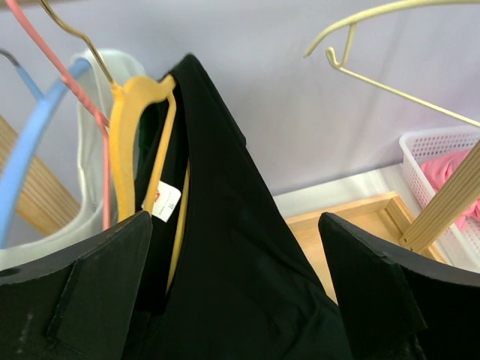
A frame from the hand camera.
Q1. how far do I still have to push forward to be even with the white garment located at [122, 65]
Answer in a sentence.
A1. The along-axis distance from the fingertips to the white garment located at [122, 65] works out to 0.19 metres.

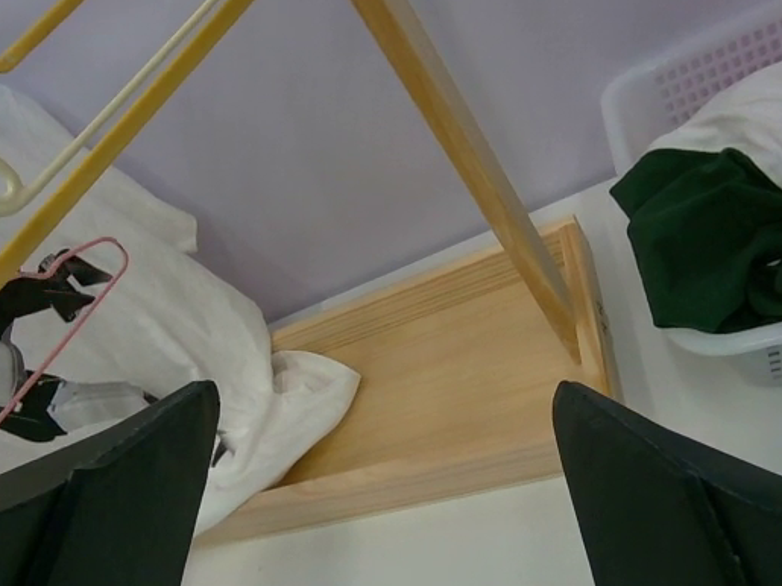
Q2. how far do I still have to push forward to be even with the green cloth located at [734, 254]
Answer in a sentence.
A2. The along-axis distance from the fingertips to the green cloth located at [734, 254] works out to 0.17 metres.

